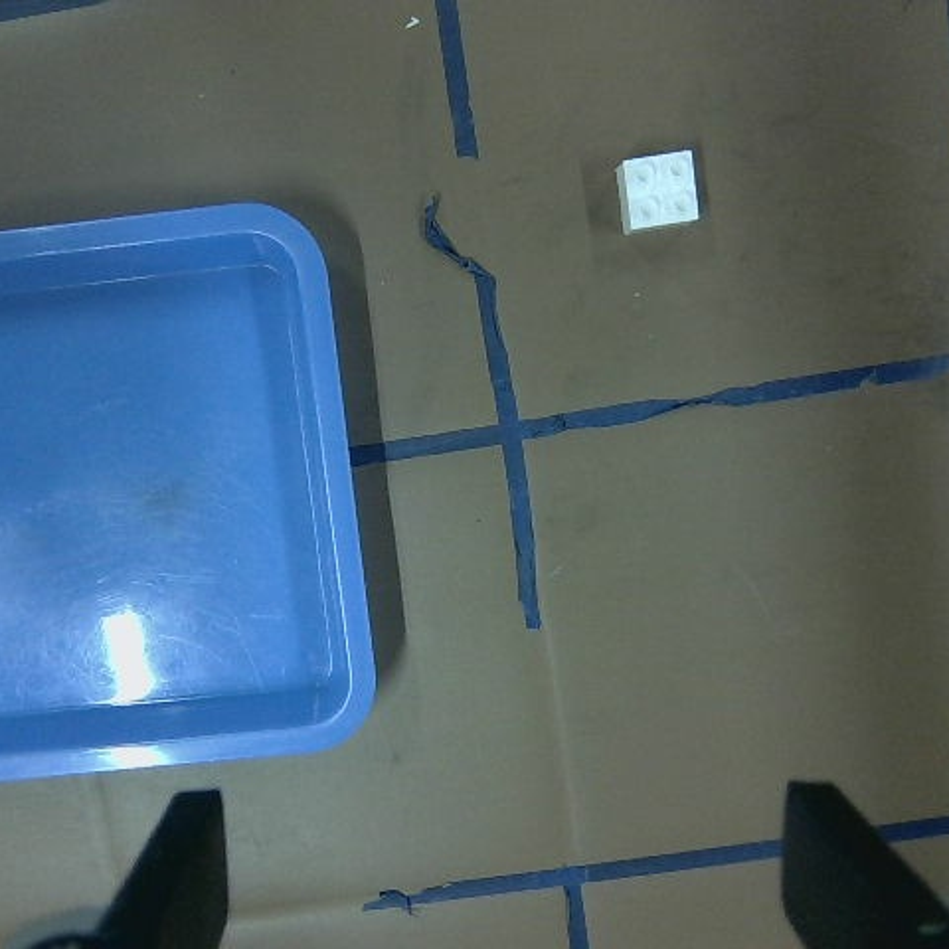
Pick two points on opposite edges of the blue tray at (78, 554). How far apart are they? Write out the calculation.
Actual size ~ 26.2 cm
Opposite edges: (38, 227), (87, 769)
Apparent size = sqrt((87 - 38)**2 + (769 - 227)**2) = 544 px
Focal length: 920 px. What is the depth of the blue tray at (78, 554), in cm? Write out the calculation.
Distance from the camera = focal length * actual size / apparent size = 920 * 26.2 / 544 = 44.3 cm
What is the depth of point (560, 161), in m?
0.44
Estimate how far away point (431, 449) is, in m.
0.46
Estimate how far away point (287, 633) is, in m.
0.48
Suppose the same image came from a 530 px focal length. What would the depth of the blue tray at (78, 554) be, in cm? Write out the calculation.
Distance from the camera = focal length * actual size / apparent size = 530 * 26.2 / 544 = 25.5 cm
